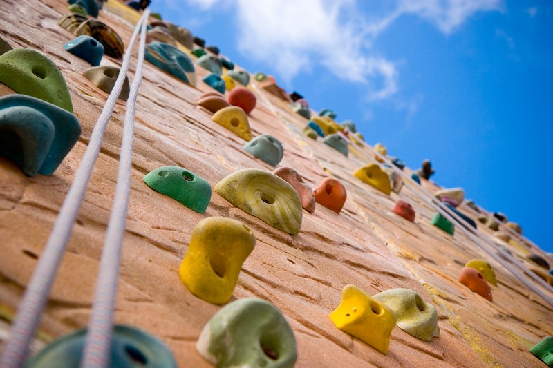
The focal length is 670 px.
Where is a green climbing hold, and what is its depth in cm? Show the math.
Location: (263, 198)
Edge pixels: (225, 177), (301, 218)
Span in pixels = √((301 − 225)² + (218 − 177)²) = 86 px
Real span ≈ 15.4 cm
Distance from the camera = focal length × real span / span in pixels = 670 × 15.4 / 86 = 120.0 cm
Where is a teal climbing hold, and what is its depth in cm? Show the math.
Location: (181, 186)
Edge pixels: (148, 172), (210, 199)
Span in pixels = √((210 − 148)² + (199 − 172)²) = 68 px
Real span ≈ 10.6 cm
Distance from the camera = focal length × real span / span in pixels = 670 × 10.6 / 68 = 104.4 cm
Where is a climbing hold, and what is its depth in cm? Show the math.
Location: (119, 353)
Edge pixels: (26, 362), (169, 349)
Span in pixels = √((169 − 26)² + (362 − 349)²) = 144 px
Real span ≈ 14.2 cm
Distance from the camera = focal length × real span / span in pixels = 670 × 14.2 / 144 = 66.1 cm
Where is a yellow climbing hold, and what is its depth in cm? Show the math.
Location: (364, 318)
Edge pixels: (341, 298), (389, 340)
Span in pixels = √((389 − 341)² + (340 − 298)²) = 64 px
Real span ≈ 9.1 cm
Distance from the camera = focal length × real span / span in pixels = 670 × 9.1 / 64 = 95.3 cm
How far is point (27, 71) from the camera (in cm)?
105.3
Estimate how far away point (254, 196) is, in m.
1.18
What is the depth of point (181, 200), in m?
1.06
